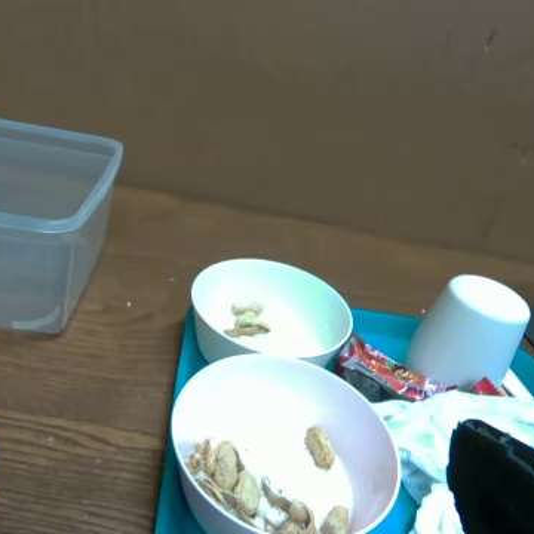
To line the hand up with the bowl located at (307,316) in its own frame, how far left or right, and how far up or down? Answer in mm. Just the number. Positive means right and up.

[70, -136]

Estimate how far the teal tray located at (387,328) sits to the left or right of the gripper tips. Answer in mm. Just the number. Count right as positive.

147

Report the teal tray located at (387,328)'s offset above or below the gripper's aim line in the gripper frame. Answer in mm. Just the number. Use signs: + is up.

-163

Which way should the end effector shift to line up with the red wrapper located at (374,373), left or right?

right

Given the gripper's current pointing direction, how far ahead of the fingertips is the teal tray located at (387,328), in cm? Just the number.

28.9

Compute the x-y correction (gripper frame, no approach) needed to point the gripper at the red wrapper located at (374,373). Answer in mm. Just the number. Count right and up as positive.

[108, -144]

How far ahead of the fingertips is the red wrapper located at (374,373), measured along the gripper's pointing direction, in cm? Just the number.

20.3

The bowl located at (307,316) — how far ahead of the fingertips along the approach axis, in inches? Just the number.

10.5

